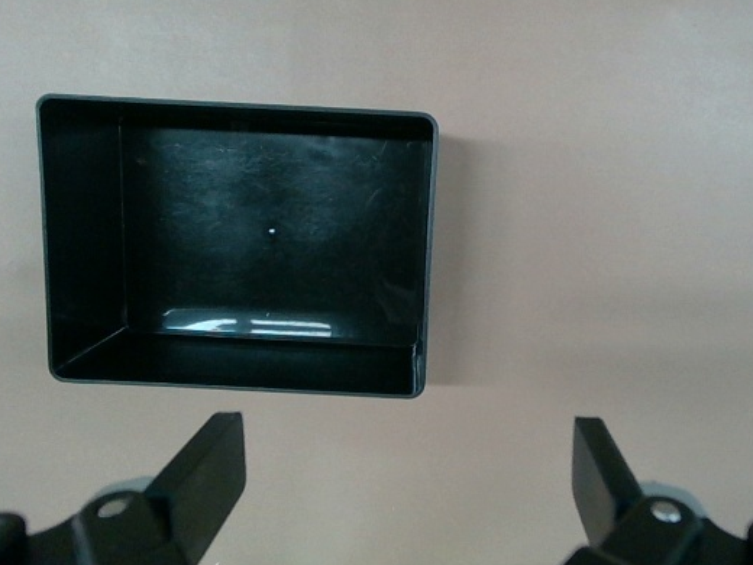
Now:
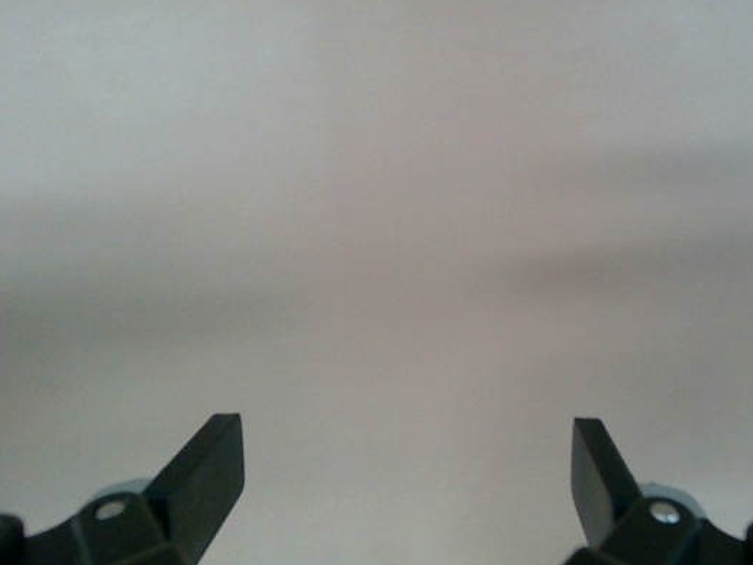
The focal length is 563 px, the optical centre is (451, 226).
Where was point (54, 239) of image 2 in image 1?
[32, 136]
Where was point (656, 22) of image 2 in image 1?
[572, 22]
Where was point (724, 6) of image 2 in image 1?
[629, 17]
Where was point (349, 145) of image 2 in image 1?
[302, 90]
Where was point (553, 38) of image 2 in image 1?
[485, 23]
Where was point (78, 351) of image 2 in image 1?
[33, 241]
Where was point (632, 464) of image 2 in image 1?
[519, 422]
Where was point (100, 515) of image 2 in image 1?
on the gripper
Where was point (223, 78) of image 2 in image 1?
[204, 18]
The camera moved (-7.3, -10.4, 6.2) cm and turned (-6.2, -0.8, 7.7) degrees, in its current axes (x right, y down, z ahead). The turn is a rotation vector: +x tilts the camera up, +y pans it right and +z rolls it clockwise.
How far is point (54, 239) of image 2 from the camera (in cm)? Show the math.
Match in image 1: (32, 136)
Lens distortion: small
Corrected for the turn = (32, 136) rotated by (6.2, 0.8, -7.7) degrees = (24, 131)
Disparity in y = 131 - 239 = -108 px
Pixels from centre = 131 - 226 = -95 px
Depth = (focal length * move down - pixels from centre * move ahead) / disparity = (563 * (-10.4) - (-95) * 6.2) / (-108) = (-5855.2 - (-589)) / (-108) = -5266.2 / (-108) = 48.8 cm
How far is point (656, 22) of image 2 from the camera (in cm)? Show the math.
Match in image 1: (572, 22)
Lens distortion: small
Corrected for the turn = (572, 22) rotated by (6.2, 0.8, -7.7) degrees = (552, -67)
Disparity in x = 552 - 656 = -104 px
Pixels from centre = 552 - 451 = 101 px
Depth = (focal length * move right - pixels from centre * move ahead) / disparity = (563 * (-7.3) - 101 * 6.2) / (-104) = (-4109.9 - 626.2) / (-104) = -4736.1 / (-104) = 45.5 cm
